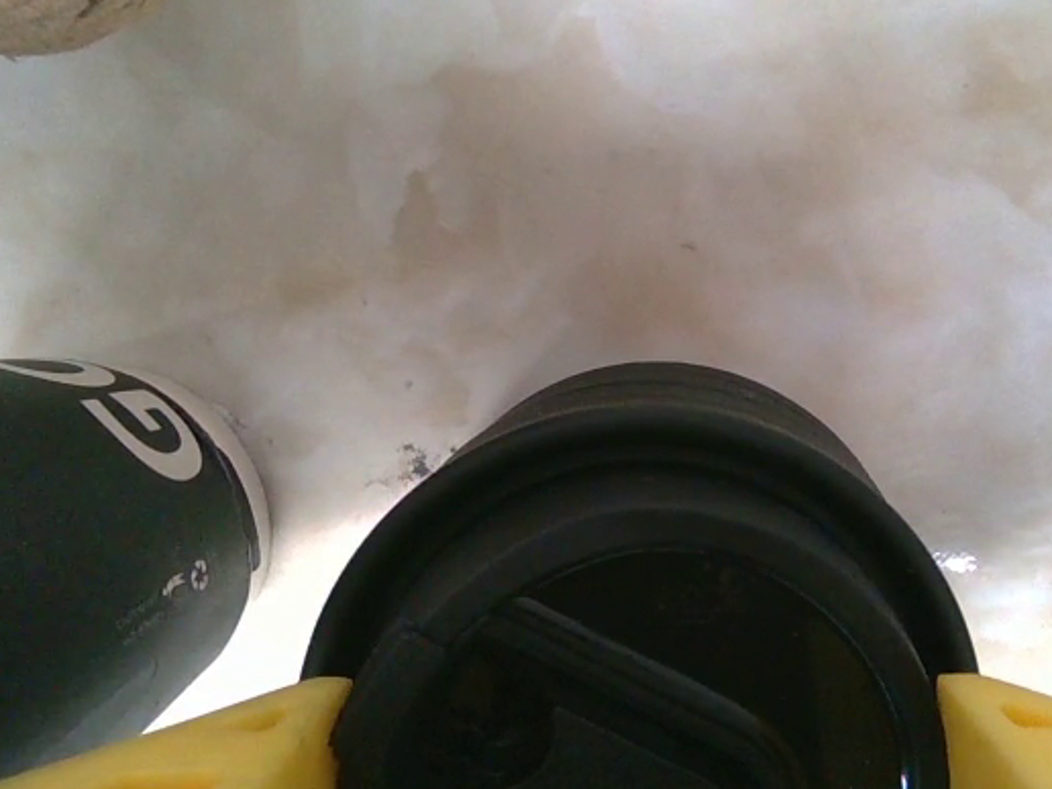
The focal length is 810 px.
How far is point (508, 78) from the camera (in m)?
0.134
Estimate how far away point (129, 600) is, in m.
0.107
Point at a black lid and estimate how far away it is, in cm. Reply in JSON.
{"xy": [647, 641], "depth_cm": 8.7}
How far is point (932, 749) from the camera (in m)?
0.087
